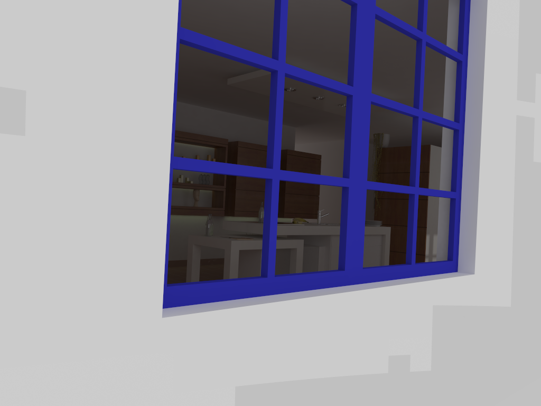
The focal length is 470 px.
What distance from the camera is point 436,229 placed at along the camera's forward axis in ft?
22.9

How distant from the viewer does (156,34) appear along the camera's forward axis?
1081 mm

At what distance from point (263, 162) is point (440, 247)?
5556mm

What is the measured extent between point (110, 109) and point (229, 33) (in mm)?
3383

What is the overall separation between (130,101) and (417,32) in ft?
4.73

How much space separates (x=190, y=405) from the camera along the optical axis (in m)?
1.17

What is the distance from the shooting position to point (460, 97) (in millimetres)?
2297

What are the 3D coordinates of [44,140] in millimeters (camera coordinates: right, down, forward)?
(-445, -123, 922)

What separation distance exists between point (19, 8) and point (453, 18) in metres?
2.15

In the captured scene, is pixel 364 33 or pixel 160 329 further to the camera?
pixel 364 33

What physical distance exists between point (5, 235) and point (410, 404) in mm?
1650

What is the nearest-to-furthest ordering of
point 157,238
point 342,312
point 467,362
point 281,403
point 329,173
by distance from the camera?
point 157,238 → point 281,403 → point 342,312 → point 467,362 → point 329,173

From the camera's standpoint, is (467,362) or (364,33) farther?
(467,362)

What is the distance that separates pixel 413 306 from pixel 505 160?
3.62ft

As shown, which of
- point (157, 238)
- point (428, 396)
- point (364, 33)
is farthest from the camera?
point (428, 396)

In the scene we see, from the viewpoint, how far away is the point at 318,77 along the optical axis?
1584 mm

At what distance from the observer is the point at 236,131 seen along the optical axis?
25.8 feet

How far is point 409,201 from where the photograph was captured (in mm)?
2048

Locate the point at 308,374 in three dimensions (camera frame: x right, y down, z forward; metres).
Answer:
(0.12, 0.54, 1.47)

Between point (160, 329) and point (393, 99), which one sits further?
point (393, 99)

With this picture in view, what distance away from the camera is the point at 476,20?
7.59 ft

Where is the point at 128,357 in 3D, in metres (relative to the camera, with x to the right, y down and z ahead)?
(-0.32, 0.35, 1.06)

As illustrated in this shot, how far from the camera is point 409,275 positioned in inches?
79.5
